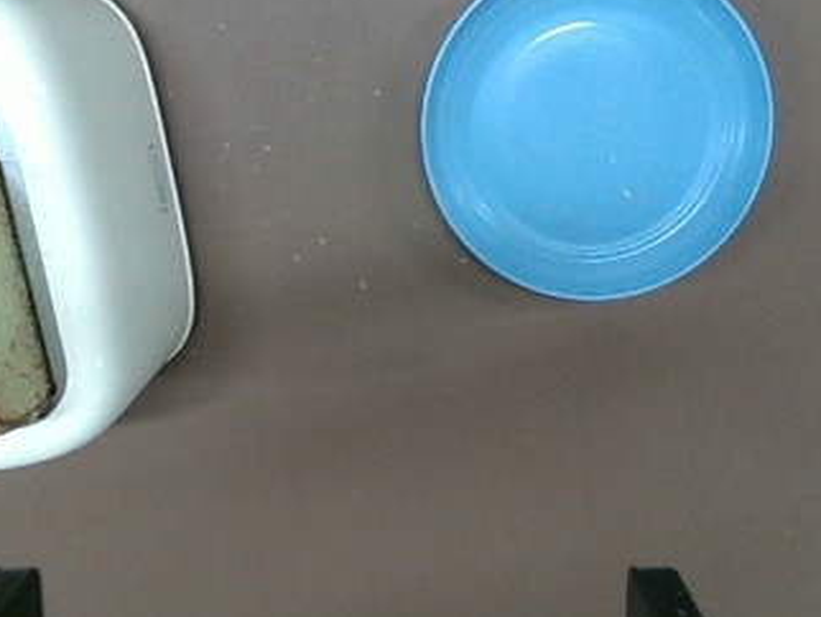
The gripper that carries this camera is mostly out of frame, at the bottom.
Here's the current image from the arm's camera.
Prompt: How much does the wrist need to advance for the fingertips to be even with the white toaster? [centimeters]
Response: That'd be 28.7 centimeters.

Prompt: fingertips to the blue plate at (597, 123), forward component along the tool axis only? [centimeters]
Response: Approximately 41.8 centimeters.

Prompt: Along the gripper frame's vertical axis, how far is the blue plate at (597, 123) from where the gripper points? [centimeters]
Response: The gripper's vertical error to the blue plate at (597, 123), expressed in its own frame, is 7.9 centimeters up.

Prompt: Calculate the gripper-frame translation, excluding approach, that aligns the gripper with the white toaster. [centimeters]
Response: Shift it 12.7 centimeters to the left and 4.1 centimeters up.

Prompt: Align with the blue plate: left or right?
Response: Hmm, right.

